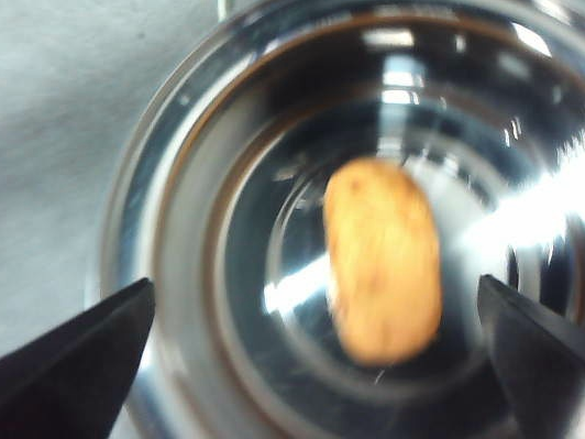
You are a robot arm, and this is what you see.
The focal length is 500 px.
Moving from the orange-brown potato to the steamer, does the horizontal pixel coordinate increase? no
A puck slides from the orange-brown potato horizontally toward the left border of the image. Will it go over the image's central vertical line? yes
